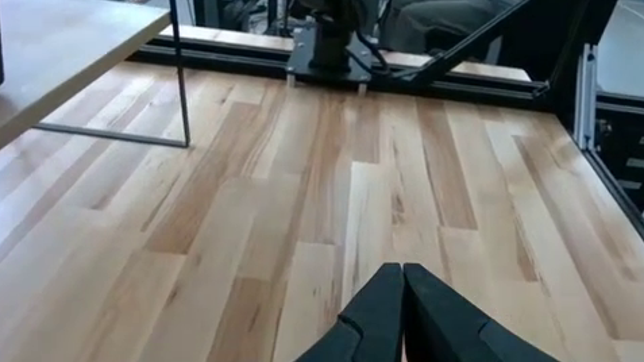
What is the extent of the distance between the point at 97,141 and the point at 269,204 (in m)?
0.222

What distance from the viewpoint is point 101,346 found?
0.308 meters

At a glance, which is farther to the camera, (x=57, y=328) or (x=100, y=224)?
(x=100, y=224)

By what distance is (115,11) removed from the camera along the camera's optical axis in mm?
425

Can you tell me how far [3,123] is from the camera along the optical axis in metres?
0.255

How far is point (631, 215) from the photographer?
0.463 meters

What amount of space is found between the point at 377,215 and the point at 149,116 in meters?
0.322

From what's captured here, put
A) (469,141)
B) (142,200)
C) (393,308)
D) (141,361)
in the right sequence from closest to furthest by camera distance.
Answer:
(393,308) < (141,361) < (142,200) < (469,141)

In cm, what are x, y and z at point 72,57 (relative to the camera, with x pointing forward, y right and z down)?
(33.2, -17.4, -8.6)

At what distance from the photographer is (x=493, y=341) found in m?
0.062

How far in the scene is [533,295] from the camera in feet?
1.189

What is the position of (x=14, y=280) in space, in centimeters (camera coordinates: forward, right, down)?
(35.3, -23.3, 7.6)

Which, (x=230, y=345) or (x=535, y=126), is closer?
(x=230, y=345)

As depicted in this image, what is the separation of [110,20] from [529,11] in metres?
0.524

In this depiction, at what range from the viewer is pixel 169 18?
446 millimetres

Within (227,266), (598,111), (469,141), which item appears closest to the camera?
(227,266)

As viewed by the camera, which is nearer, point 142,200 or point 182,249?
point 182,249

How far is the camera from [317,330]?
12.81 inches

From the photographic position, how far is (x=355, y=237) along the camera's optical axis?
41.4cm

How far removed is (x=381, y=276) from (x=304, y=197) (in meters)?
0.367

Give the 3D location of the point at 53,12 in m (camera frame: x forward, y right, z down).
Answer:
(0.404, -0.226, -0.142)

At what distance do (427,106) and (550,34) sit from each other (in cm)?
21.4

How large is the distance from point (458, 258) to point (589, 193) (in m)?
0.228
